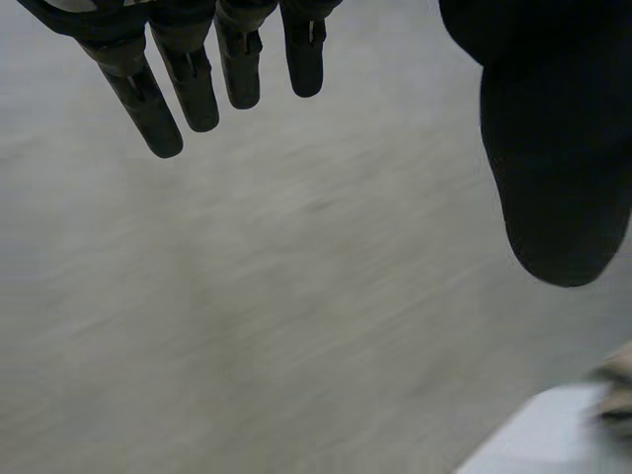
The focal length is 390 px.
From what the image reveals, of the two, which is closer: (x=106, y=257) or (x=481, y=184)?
(x=106, y=257)

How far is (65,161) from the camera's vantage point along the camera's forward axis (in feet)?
2.00

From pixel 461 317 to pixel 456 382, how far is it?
14.1 cm

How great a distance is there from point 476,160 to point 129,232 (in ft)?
2.91

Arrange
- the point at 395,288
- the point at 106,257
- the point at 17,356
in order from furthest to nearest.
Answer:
1. the point at 395,288
2. the point at 106,257
3. the point at 17,356

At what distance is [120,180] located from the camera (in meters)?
0.64

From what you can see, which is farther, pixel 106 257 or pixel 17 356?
pixel 106 257

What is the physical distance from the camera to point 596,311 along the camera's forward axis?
106.7cm

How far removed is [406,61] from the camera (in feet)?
3.53

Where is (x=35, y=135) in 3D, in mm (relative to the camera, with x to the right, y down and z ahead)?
(-443, -165, 604)

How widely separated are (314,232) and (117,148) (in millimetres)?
378

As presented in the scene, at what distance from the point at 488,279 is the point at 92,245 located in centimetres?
83.0

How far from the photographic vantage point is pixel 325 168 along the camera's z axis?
829 mm

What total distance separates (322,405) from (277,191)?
1.310 feet

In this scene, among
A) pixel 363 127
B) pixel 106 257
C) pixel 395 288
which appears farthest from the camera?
pixel 363 127

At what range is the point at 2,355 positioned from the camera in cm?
49.8

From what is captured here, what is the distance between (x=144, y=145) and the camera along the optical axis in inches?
26.58

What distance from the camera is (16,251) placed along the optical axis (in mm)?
542

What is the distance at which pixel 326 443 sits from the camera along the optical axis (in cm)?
63.6

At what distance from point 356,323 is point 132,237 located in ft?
1.38

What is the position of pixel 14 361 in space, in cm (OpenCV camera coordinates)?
(-39.5, 15.9, 50.1)

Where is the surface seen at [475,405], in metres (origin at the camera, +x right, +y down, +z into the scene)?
(0.324, 0.338, 0.788)

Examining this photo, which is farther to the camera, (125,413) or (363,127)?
(363,127)
